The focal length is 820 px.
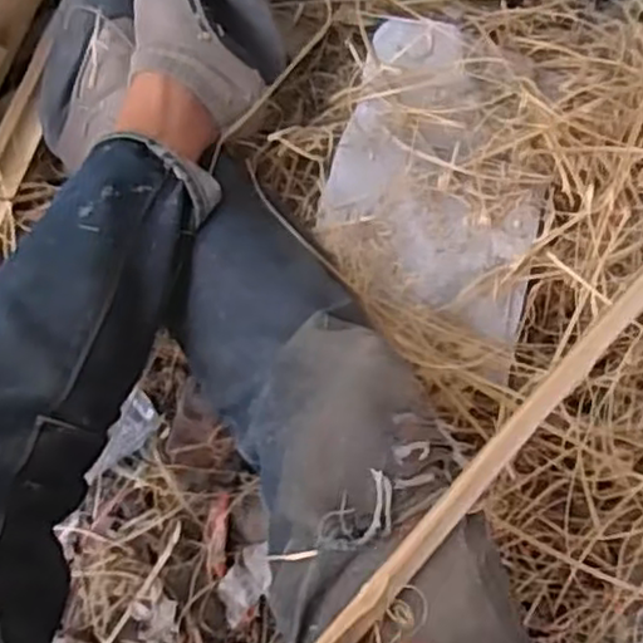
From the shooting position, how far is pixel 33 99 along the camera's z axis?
81.9 centimetres

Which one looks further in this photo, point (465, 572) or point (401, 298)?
point (401, 298)

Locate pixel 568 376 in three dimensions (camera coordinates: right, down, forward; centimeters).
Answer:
(15.8, 3.5, 51.8)

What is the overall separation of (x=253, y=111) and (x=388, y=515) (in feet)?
1.40

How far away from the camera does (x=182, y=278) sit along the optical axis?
663 millimetres

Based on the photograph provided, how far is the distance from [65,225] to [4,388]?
0.473 ft

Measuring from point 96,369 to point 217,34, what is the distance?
0.34 m

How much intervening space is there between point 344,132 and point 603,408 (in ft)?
1.13

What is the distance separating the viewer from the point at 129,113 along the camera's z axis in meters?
0.70

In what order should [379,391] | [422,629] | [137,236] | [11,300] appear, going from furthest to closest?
1. [137,236]
2. [11,300]
3. [379,391]
4. [422,629]

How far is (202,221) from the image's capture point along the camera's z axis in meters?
0.67

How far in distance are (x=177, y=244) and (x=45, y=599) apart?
0.27 meters

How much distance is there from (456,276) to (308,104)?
0.943ft

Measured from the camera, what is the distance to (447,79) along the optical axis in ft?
2.51

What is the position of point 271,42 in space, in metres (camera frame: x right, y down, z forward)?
(-0.046, -0.262, 0.779)

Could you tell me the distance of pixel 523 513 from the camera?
0.68m

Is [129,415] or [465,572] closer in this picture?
[465,572]

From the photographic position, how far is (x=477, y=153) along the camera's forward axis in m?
0.73

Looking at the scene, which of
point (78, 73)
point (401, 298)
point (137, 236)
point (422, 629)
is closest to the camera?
point (422, 629)

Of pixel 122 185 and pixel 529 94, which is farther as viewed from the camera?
pixel 529 94

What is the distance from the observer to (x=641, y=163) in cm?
73.0

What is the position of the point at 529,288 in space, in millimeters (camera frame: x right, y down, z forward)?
(185, -30, 721)

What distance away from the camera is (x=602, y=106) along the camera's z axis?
0.76 m
